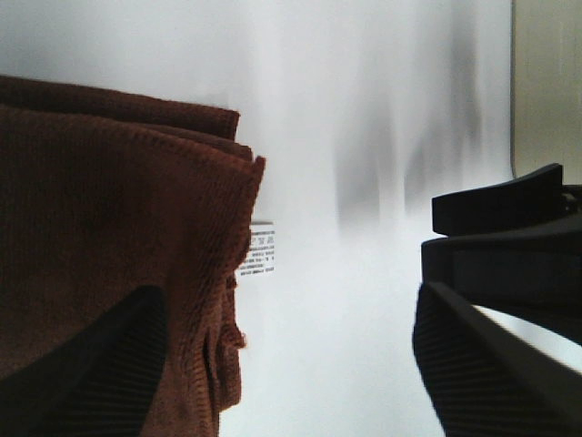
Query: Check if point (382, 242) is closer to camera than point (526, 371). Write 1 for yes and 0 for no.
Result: 0
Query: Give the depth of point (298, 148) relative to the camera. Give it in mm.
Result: About 239 millimetres.
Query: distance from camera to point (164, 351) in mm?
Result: About 119 millimetres.
